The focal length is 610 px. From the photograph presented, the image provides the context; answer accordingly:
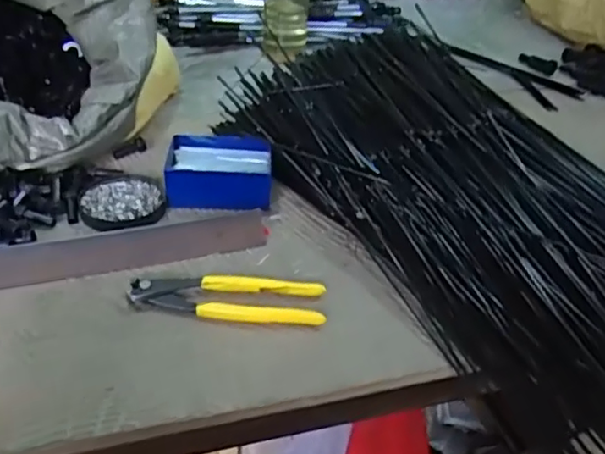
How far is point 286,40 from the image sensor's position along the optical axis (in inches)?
38.77

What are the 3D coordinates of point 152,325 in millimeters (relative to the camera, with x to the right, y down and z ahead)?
(-122, 80, 490)

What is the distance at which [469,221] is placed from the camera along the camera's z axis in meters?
0.55

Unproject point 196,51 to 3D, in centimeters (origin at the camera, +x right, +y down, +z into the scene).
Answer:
(-17.7, -29.4, 101.2)

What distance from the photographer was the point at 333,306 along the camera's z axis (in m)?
0.53

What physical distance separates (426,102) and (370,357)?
31.9 cm

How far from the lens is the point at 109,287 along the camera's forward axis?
1.726ft

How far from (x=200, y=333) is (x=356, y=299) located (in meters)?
0.14

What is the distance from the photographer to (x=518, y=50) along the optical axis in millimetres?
1123

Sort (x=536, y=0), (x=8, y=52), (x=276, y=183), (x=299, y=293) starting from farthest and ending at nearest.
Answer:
(x=536, y=0) → (x=8, y=52) → (x=276, y=183) → (x=299, y=293)

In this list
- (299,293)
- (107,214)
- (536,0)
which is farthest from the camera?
(536,0)

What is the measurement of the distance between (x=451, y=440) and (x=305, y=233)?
0.70 m

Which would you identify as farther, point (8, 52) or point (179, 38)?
point (179, 38)

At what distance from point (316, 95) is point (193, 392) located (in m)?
0.39

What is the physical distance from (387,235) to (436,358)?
135 millimetres

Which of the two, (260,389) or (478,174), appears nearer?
(260,389)

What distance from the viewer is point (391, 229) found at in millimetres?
578

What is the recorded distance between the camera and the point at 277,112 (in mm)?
706

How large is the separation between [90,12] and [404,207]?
423 mm

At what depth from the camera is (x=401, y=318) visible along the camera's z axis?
1.706 feet

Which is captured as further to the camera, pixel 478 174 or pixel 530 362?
pixel 478 174

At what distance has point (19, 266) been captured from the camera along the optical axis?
0.54m

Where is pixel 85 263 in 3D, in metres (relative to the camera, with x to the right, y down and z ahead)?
(-0.199, 0.034, 0.550)
